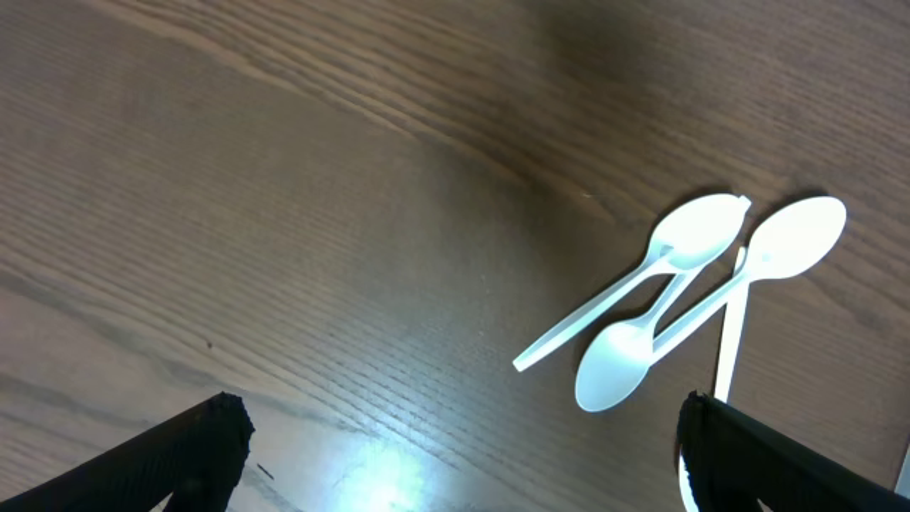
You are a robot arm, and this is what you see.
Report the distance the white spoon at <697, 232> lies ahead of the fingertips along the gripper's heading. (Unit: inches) 8
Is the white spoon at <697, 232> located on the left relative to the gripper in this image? No
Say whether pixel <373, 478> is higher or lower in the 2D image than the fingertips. Lower
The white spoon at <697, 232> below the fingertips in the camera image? No
